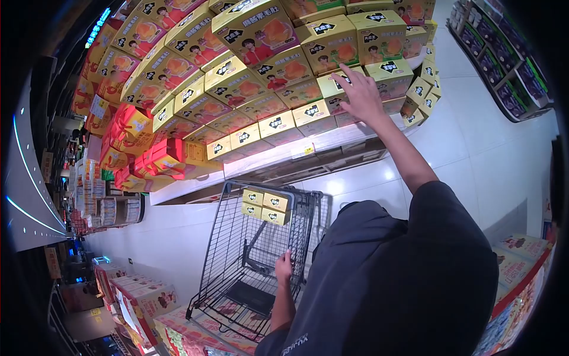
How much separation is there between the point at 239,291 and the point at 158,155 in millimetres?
826

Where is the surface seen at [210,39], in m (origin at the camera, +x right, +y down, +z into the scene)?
(-0.170, -0.318, 0.292)

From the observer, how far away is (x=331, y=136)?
2.170ft

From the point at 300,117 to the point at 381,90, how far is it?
275 millimetres

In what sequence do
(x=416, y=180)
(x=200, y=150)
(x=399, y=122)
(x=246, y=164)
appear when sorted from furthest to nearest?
1. (x=246, y=164)
2. (x=200, y=150)
3. (x=399, y=122)
4. (x=416, y=180)

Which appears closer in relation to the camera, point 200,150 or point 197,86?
point 197,86

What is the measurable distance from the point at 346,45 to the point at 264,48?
0.190 m

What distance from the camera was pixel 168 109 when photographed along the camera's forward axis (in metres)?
0.434

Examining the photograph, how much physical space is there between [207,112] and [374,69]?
1.561 feet

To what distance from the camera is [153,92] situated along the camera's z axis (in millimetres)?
380

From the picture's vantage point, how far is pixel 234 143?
645 millimetres

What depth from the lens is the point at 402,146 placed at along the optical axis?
340mm

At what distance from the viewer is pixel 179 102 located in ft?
1.368

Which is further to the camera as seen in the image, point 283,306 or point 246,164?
point 246,164

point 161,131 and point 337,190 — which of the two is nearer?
point 161,131

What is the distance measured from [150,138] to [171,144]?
0.137 m

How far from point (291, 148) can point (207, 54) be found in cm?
46.5

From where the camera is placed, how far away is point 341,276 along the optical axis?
305mm

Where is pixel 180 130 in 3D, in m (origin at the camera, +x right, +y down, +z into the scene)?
(-0.358, -0.170, 0.525)

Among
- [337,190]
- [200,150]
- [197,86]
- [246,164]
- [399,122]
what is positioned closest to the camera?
[197,86]

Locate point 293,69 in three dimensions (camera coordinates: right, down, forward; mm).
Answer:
(18, -267, 378)

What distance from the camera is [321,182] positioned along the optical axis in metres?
1.447

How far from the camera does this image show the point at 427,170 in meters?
0.312
